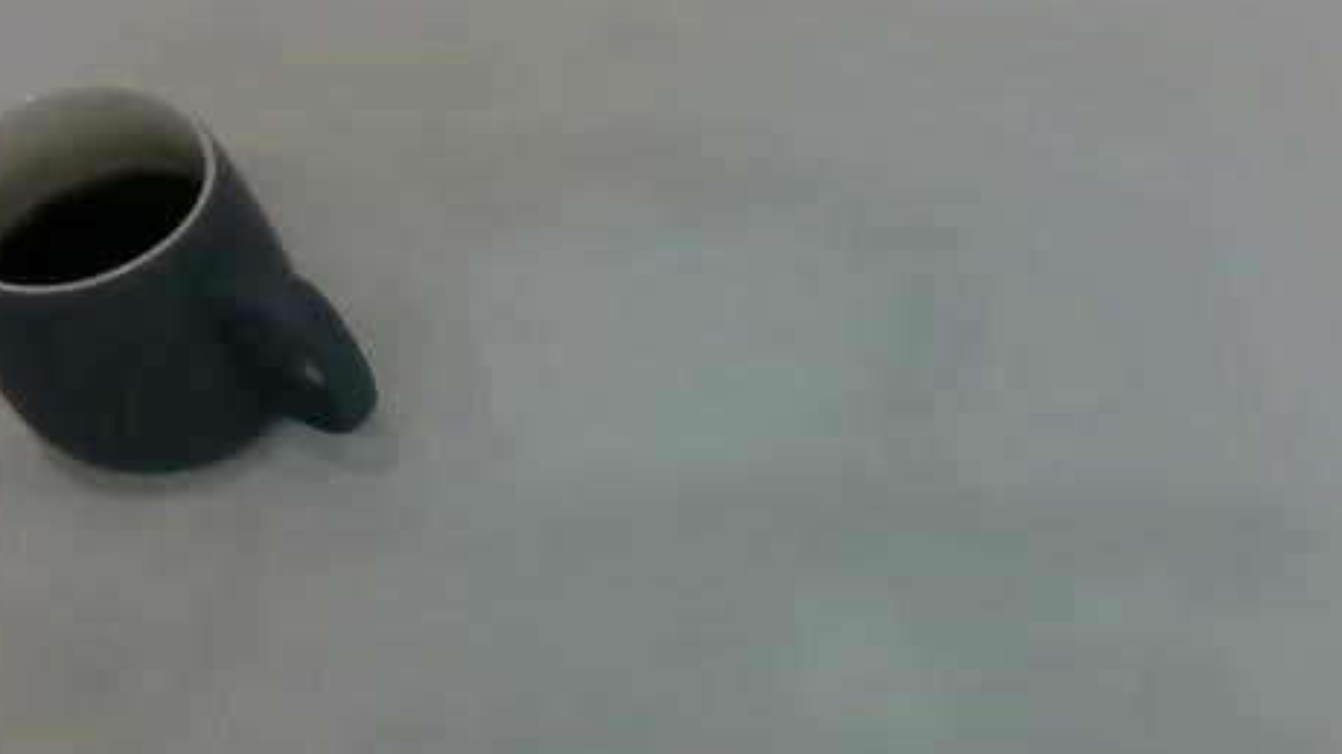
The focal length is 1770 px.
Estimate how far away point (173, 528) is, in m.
0.552
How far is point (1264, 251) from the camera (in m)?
0.617
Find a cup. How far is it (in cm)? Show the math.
Pixel: (123, 318)
Edges: (4, 392), (262, 213)
Size in pixels = sqrt((262 - 4)**2 + (392 - 213)**2) = 314 px
True size ~ 9.6 cm
Distance from the camera = focal length * true size / size in pixels = 1770 * 9.6 / 314 = 54.1 cm
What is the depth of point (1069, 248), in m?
0.615
